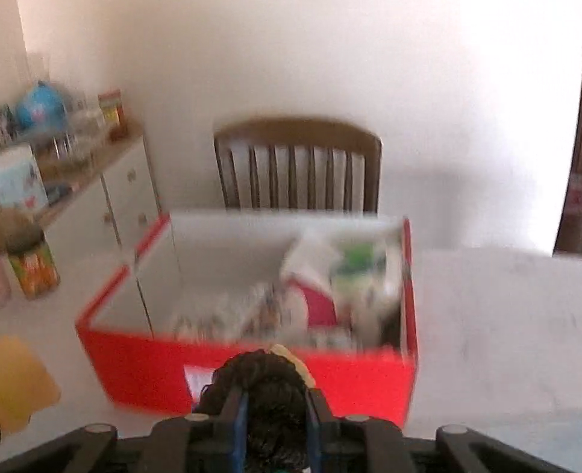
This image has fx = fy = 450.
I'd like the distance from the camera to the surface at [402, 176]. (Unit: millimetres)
1262 millimeters
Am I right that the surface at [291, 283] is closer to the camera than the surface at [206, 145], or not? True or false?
true
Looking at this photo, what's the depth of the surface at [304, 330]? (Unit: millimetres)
378 millimeters
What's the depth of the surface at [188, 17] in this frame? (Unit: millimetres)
1068 millimeters
